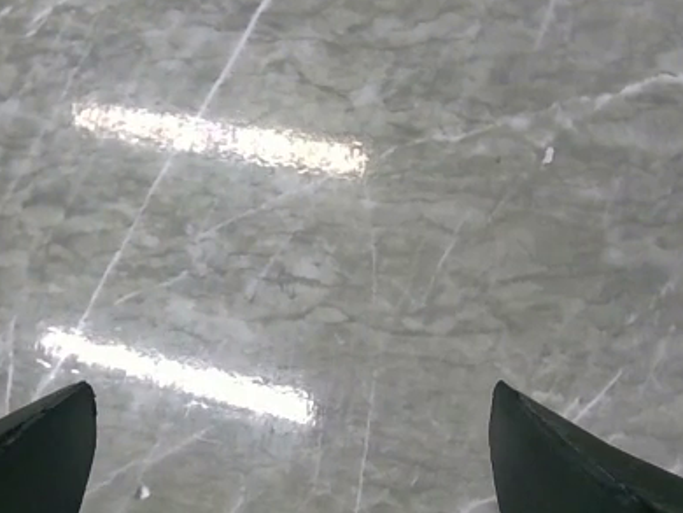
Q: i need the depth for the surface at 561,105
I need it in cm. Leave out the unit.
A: 31.2
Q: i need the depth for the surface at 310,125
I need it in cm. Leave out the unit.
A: 33.8
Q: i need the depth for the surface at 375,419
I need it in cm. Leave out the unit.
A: 32.7
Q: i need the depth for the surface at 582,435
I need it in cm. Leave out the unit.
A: 11.4
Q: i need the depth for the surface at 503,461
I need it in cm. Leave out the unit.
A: 13.7
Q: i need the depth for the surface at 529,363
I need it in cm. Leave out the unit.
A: 31.1
